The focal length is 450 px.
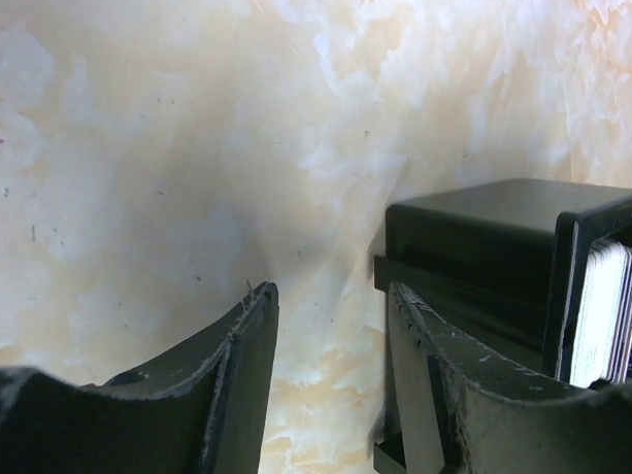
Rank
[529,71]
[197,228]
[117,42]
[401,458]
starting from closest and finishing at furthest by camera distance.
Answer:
[117,42], [197,228], [401,458], [529,71]

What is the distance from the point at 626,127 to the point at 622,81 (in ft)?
0.119

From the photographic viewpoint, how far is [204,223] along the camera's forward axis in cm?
13.5

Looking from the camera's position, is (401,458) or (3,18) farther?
(401,458)

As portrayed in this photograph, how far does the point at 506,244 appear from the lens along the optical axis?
134mm

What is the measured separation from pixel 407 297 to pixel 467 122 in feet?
0.369

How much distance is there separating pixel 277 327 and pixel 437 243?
6.3 centimetres

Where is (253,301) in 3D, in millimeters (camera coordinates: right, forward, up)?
(-17, 123, -18)

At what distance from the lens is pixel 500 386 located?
66mm

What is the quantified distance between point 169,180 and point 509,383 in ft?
0.327

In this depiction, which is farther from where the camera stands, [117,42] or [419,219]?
[419,219]

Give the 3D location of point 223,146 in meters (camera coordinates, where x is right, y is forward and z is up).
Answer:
(-0.028, 0.134, 0.027)

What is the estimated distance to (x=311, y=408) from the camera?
17.7 cm

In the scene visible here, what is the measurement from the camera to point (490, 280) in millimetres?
140

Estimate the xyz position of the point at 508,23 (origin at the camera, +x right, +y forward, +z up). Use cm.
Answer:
(9.1, 20.7, 10.1)

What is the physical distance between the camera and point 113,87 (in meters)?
0.113

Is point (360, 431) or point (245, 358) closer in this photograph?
point (245, 358)

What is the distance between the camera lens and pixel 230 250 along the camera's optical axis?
14.2 centimetres

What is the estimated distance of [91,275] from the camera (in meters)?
0.119

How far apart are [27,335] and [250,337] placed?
0.192 ft

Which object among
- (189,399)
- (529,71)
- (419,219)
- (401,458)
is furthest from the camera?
(529,71)

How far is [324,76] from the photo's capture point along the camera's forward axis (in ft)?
0.493

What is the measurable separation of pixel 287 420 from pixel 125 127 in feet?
0.391
